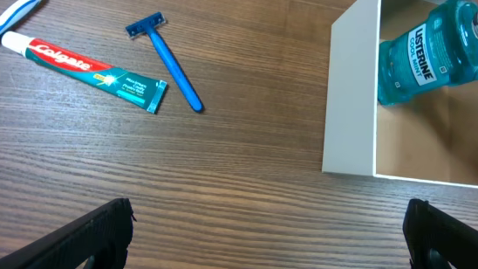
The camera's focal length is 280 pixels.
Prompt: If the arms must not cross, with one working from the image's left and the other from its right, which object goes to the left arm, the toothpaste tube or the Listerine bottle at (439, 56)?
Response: the toothpaste tube

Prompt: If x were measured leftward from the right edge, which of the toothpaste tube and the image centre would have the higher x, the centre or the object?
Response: the object

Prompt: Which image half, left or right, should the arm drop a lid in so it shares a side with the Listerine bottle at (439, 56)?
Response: right

